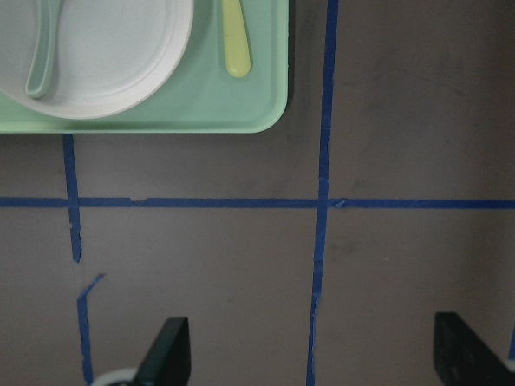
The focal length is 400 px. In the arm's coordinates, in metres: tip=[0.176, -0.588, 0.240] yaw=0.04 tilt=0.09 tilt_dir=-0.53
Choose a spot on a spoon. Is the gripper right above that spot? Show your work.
Spoon: pixel (236, 42)
Going straight down, the gripper lands at: (273, 200)
Offset right in the image ≈ -0.030 m
Offset up in the image ≈ 0.148 m
Image right, in the arm's axes = (cos(yaw), sin(yaw)) = (cos(0.04), sin(0.04)) = (0.999, 0.040)
Image up, in the arm's axes = (-sin(yaw), cos(yaw)) = (-0.040, 0.999)
Move = offset right × image right + offset up × image up = -0.030 × (0.999, 0.040) + 0.148 × (-0.040, 0.999) = (-0.036, 0.147) m
New position = tip + move = (0.176, -0.588) + (-0.036, 0.147) = (0.140, -0.441) m
Distance to move = √((-0.036)² + 0.147²) = 0.151 m
Lined up (within 0.02 m)? 0.151 ≥ 0.02, so no
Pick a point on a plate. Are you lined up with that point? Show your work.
Plate: pixel (126, 19)
Going straight down, the gripper lands at: (273, 200)
Offset right in the image ≈ -0.125 m
Offset up in the image ≈ 0.169 m
Image right, in the arm's axes = (cos(yaw), sin(yaw)) = (cos(0.04), sin(0.04)) = (0.999, 0.040)
Image up, in the arm's axes = (-sin(yaw), cos(yaw)) = (-0.040, 0.999)
Move = offset right × image right + offset up × image up = -0.125 × (0.999, 0.040) + 0.169 × (-0.040, 0.999) = (-0.132, 0.164) m
New position = tip + move = (0.176, -0.588) + (-0.132, 0.164) = (0.044, -0.424) m
Distance to move = √((-0.132)² + 0.164²) = 0.211 m
Lined up (within 0.02 m)? 0.211 ≥ 0.02, so no
